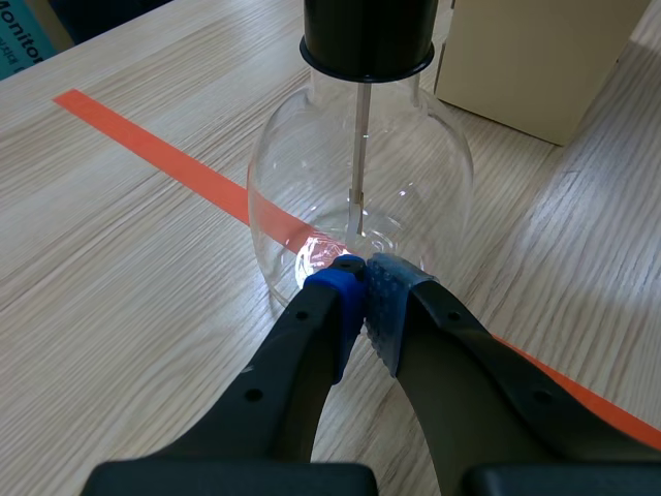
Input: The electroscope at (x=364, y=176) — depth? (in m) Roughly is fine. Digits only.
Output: 0.13
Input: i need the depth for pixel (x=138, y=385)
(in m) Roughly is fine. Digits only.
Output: 0.18
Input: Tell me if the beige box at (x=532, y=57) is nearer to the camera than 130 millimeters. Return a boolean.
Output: False
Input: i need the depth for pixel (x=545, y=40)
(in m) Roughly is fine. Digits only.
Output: 0.23
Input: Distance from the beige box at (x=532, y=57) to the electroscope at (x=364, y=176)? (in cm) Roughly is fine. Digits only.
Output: 18
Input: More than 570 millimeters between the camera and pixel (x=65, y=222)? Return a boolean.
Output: False
